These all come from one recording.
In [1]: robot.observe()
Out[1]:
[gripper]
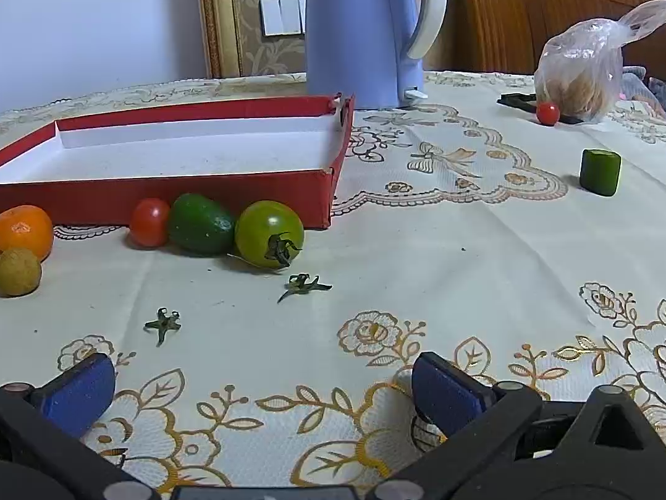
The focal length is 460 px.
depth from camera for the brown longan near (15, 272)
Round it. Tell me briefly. Estimated at 9 in.
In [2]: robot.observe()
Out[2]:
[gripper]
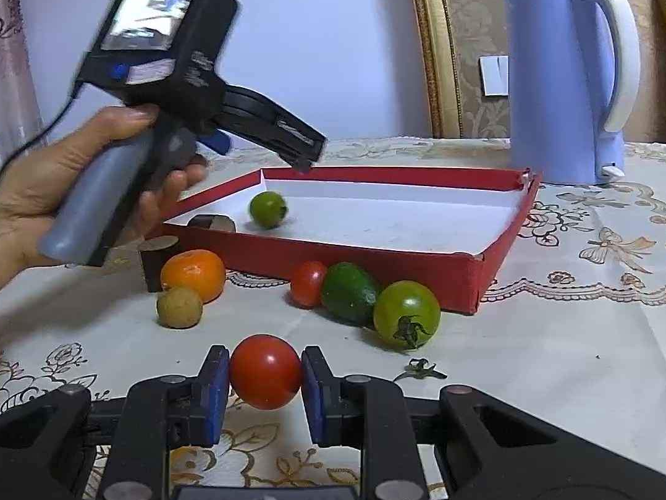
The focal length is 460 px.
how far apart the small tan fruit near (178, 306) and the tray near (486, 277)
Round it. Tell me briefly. Somewhere around 7 in.
